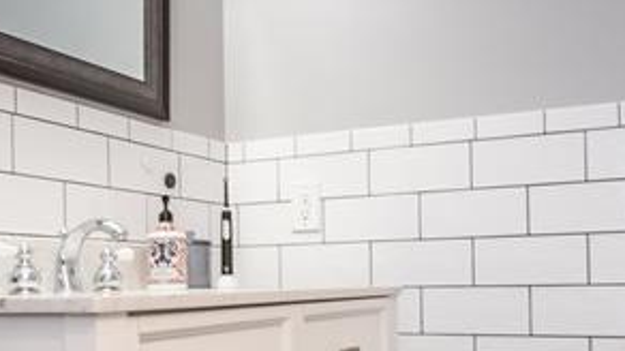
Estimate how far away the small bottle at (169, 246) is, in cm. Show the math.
Edges: (168, 191), (168, 288)
Actual span across the line of sight ≈ 19.2 cm
Span in pixels = 288 − 191 = 97 px
Focal length ≈ 760 px
Depth = focal length × actual span / span in pixels = 760 × 19.2 / 97 = 150.4 cm
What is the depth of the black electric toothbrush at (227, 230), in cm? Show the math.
Edges: (227, 179), (226, 281)
Actual span across the line of sight ≈ 25.1 cm
Span in pixels = √((227 − 226)² + (281 − 179)²) = 102 px
Depth = focal length × actual span / span in pixels = 760 × 25.1 / 102 = 187.0 cm
